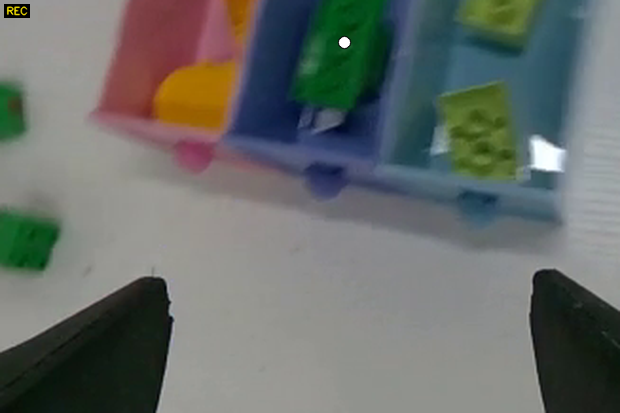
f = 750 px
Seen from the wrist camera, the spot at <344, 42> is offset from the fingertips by 0.9 cm to the left.
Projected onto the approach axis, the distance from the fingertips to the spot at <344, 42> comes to 21.3 cm.
